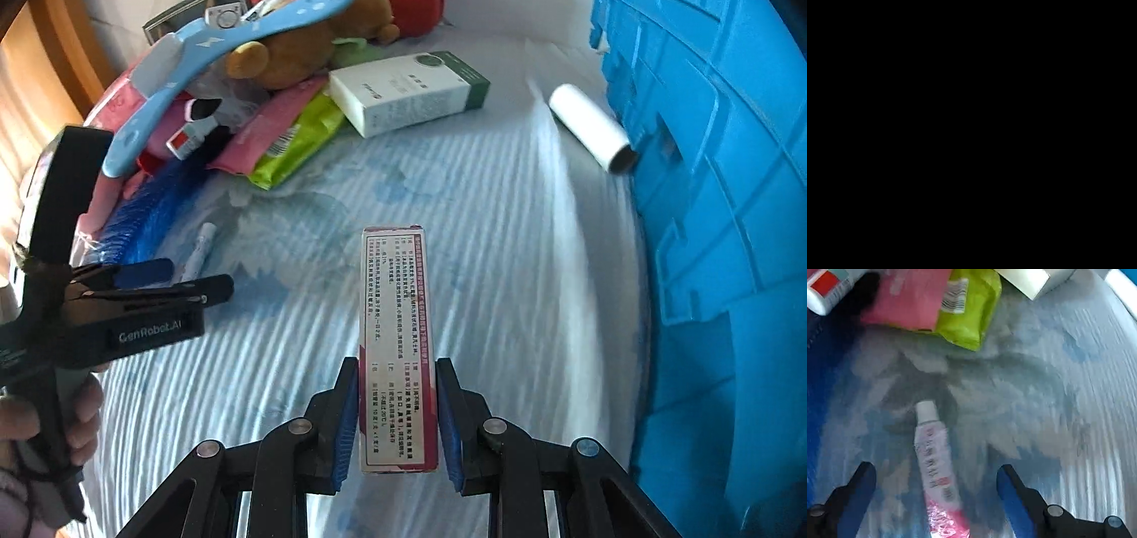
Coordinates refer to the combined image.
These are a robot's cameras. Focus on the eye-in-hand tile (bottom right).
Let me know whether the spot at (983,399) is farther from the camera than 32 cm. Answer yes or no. No
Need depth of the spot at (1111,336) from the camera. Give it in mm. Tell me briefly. The spot at (1111,336) lies at roughly 201 mm from the camera.
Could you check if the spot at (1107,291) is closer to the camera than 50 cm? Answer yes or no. Yes
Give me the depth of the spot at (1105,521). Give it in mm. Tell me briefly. The estimated depth of the spot at (1105,521) from the camera is 70 mm.
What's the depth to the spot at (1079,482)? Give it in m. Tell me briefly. In this image, the depth of the spot at (1079,482) is roughly 0.124 m.
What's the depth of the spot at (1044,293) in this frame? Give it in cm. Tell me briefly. From the viewpoint of this photo, the spot at (1044,293) is 20.3 cm away.
